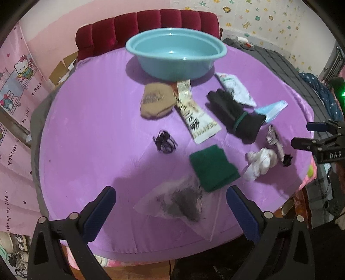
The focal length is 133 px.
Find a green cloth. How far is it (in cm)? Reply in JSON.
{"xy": [213, 168], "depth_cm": 21.2}
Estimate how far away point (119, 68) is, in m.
0.341
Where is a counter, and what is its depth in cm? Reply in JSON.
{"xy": [90, 112], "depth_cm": 26.7}
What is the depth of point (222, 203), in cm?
19.7
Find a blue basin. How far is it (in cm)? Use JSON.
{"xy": [176, 54], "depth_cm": 36.9}
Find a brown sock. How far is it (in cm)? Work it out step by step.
Location: (156, 100)
Endpoints: (140, 101), (176, 101)
Size in the image = 176 − 140 = 36 px
Actual size ≈ 6.9 cm
Distance = focal length × actual size ÷ size in the image = 133 × 6.9 ÷ 36 = 25.5 cm
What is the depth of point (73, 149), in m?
0.229
